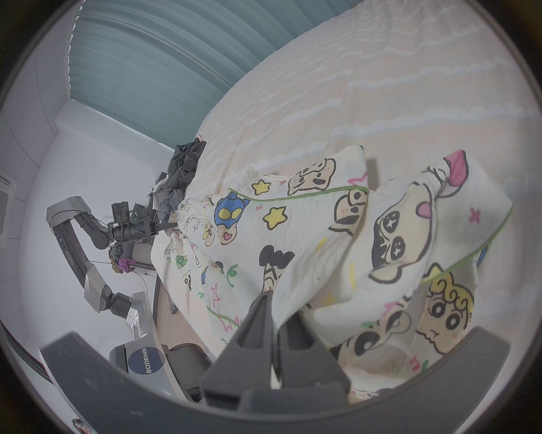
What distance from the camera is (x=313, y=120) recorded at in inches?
6.89

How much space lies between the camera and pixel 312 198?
0.127m

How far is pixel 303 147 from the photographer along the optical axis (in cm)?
17.3

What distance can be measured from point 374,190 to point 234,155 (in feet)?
0.954

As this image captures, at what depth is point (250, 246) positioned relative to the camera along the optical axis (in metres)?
0.148

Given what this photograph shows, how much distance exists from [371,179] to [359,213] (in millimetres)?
34

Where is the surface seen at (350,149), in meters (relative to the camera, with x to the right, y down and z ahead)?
(0.072, -0.061, 0.115)

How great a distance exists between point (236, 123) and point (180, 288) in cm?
49.0

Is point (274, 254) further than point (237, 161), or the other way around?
point (237, 161)

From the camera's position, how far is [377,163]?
4.13 inches

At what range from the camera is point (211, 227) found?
8.23 inches

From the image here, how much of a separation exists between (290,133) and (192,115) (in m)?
2.052

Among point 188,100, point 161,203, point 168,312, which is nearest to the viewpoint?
point 161,203

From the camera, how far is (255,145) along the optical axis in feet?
0.849

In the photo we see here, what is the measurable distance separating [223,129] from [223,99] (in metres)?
0.838

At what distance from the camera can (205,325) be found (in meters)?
0.200

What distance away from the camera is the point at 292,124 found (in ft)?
0.668

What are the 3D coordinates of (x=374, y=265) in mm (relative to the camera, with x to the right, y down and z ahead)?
(75, 35, 89)

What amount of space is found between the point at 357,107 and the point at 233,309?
25.7 cm

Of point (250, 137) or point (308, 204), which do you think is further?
point (250, 137)

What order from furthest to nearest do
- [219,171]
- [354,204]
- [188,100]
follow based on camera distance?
[188,100], [219,171], [354,204]

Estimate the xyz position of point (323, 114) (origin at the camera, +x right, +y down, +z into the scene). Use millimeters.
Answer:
(71, -138, 165)

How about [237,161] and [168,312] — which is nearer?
[237,161]
